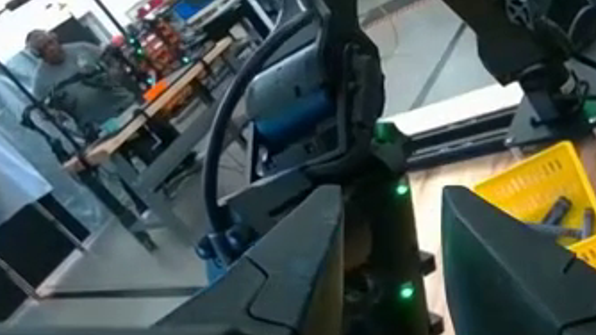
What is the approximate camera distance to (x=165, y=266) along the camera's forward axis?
3.946m

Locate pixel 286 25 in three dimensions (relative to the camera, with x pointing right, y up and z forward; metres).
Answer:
(-0.007, 0.088, 0.354)

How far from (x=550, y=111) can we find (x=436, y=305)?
0.874 ft

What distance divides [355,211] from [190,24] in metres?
4.471

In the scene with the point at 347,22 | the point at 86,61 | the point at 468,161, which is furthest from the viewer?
the point at 86,61

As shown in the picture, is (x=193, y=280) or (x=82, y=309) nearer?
(x=193, y=280)

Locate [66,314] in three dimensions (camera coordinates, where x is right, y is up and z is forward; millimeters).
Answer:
(-1648, -1046, 4396)

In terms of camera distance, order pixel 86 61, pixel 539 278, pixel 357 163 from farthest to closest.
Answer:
pixel 86 61, pixel 357 163, pixel 539 278

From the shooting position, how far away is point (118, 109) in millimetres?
3931

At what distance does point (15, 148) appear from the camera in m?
4.545

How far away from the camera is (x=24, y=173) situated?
14.987 feet

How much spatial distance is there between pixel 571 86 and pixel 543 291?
0.670 m

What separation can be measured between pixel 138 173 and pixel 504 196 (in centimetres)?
347.8

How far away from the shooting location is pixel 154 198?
3.943 metres

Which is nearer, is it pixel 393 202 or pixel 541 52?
pixel 393 202

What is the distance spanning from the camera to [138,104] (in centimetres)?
388.9

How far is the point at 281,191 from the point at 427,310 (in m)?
0.125

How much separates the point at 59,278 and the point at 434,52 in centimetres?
371.4

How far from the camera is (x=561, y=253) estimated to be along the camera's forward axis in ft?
0.243

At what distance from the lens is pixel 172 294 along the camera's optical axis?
11.492ft

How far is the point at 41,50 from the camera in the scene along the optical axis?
3795 millimetres

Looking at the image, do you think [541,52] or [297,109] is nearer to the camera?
[297,109]

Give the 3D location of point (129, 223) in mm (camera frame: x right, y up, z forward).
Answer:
(-1230, -403, 4422)
